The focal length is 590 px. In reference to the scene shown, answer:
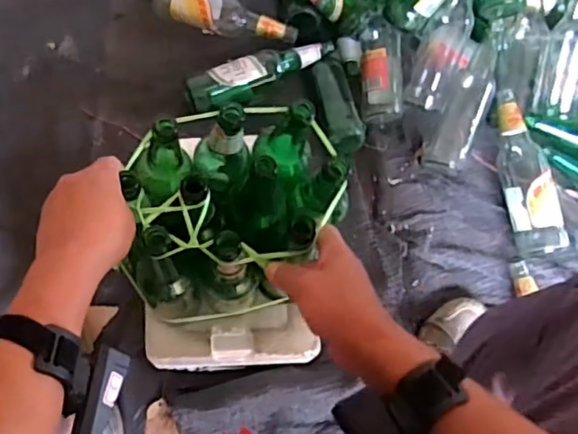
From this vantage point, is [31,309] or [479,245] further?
[479,245]

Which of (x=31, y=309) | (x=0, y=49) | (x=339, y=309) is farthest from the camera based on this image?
(x=0, y=49)

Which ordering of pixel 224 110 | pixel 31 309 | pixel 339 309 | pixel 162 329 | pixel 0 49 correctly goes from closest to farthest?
pixel 31 309, pixel 339 309, pixel 224 110, pixel 162 329, pixel 0 49

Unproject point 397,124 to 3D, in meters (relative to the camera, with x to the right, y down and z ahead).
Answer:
(0.177, -0.159, 1.038)

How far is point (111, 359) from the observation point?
42.6 centimetres

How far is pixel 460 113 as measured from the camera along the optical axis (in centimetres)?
101.4

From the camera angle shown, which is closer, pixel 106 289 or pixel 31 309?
pixel 31 309

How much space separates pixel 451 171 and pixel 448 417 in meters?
0.629

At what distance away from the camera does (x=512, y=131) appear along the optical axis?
3.313 ft

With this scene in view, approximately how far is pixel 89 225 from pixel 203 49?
25.64 inches

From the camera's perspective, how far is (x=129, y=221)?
488 millimetres

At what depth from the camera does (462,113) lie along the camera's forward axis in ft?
3.330

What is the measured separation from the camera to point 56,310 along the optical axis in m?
0.395

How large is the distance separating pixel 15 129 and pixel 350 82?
58.5cm

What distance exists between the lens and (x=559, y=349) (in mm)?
531

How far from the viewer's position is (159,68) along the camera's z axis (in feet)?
3.316

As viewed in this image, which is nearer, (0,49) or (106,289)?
(106,289)

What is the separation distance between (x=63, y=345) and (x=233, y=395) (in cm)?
47.2

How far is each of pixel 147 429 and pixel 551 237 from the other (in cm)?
66.5

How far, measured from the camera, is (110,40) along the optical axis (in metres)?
1.024

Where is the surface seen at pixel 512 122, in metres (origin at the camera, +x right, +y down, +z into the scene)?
(0.345, -0.152, 1.009)

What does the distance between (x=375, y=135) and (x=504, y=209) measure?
235mm

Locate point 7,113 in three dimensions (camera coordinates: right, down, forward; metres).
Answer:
(-0.485, -0.178, 0.940)
